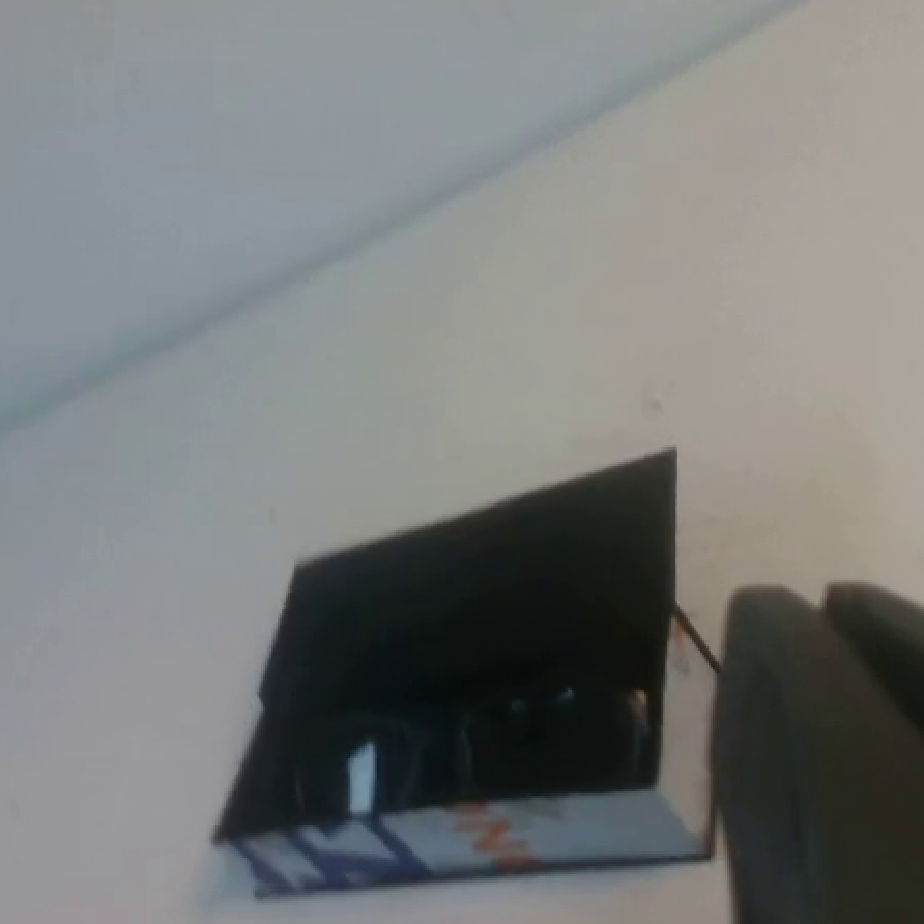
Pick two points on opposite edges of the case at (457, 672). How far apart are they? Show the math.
Physical size ≈ 12.5 cm
Edge pixels: (445, 523), (475, 874)
Size in pixels = √((475 - 445)² + (874 - 523)²) = 352 px
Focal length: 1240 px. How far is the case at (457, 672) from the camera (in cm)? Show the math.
Depth = focal length × physical size / size in pixels = 1240 × 12.5 / 352 = 44.0 cm
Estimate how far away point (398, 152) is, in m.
0.790
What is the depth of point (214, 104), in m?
0.780
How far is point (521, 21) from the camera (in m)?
0.725
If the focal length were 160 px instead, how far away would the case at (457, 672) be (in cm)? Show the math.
Depth = focal length × physical size / size in pixels = 160 × 12.5 / 352 = 5.7 cm
